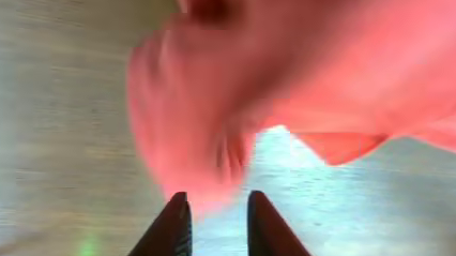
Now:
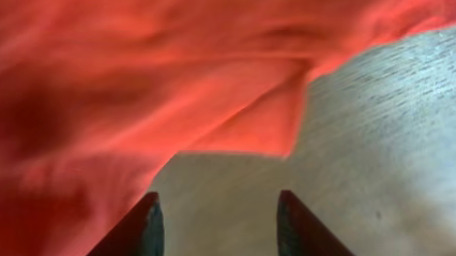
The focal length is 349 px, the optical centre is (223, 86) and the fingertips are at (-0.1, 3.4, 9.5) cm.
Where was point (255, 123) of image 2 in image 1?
[339, 142]
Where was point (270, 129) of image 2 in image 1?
[342, 149]
